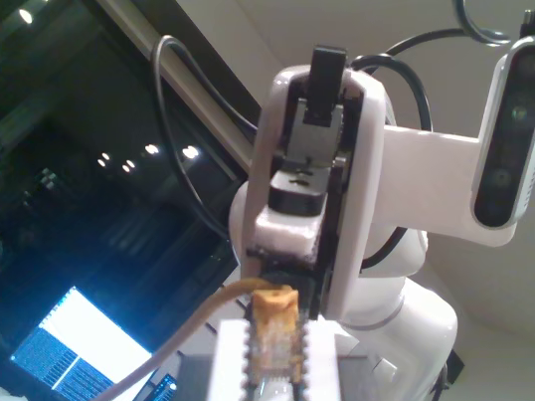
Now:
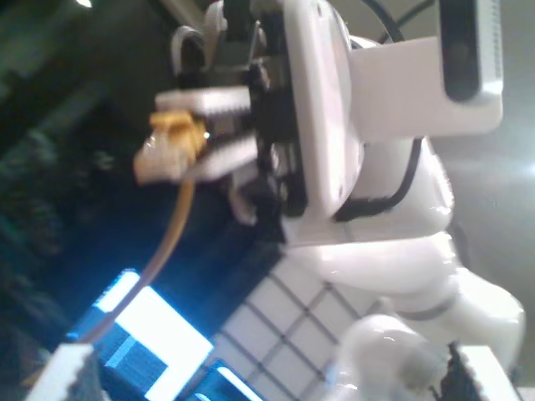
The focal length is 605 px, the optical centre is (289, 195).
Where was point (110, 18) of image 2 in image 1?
[53, 33]
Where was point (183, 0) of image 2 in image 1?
[128, 15]
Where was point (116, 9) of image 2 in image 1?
[59, 24]
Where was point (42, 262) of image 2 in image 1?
out of view
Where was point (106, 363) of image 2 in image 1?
[50, 388]
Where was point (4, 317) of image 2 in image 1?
out of view
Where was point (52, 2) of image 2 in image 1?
out of view
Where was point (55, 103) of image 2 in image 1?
out of view
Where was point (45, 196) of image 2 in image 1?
out of view
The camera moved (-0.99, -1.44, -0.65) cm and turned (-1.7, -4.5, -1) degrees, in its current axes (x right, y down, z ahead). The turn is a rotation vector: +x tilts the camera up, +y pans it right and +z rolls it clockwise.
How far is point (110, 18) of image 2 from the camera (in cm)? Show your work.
In image 1: (53, 33)
Lens distortion: small
Without the rotation = (53, 33) rotated by (1.7, 4.5, 1) degrees = (107, 15)
Parallax in x = 107 − 110 = -3 px, too small to triangulate
Depth ≈ 279.0 cm
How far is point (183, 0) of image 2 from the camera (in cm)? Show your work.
In image 1: (128, 15)
Lens distortion: small
Without the rotation = (128, 15) rotated by (1.7, 4.5, 1) degrees = (180, -4)
Parallax in y = -4 − 0 = -4 px, too small to triangulate
Depth ≈ 267.9 cm
